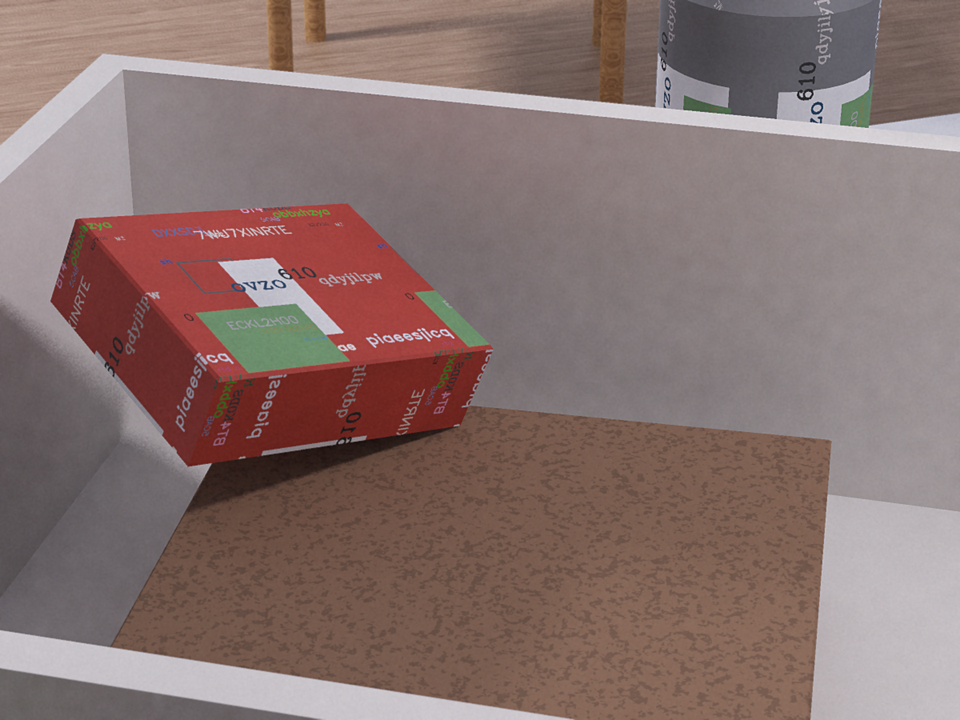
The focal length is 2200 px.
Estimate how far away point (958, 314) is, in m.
0.640
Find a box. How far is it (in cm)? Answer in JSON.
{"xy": [266, 329], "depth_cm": 56.4}
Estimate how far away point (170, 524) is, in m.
0.660
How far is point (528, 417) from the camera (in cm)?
61.7
